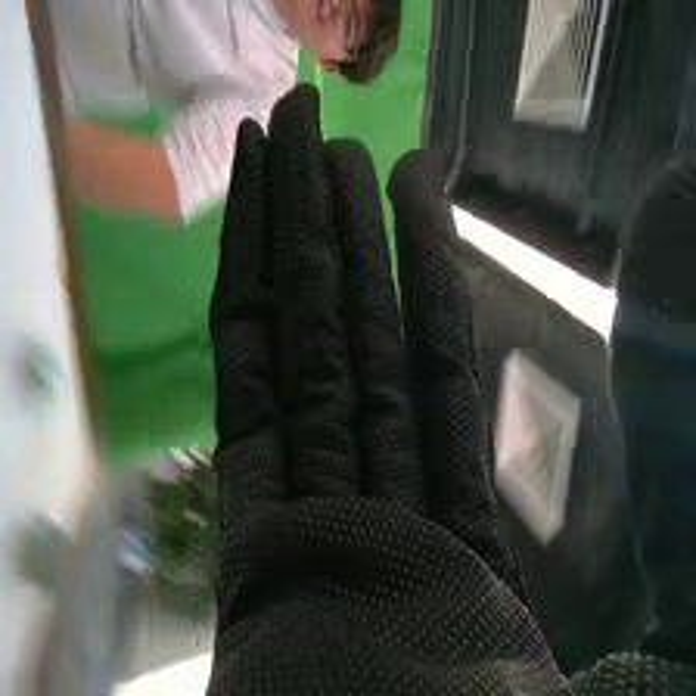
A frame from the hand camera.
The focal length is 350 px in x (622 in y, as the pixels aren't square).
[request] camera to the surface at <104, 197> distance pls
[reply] 0.61 m
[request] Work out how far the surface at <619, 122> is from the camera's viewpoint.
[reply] 1.76 m
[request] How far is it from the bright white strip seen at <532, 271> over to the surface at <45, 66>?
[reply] 2.10 m
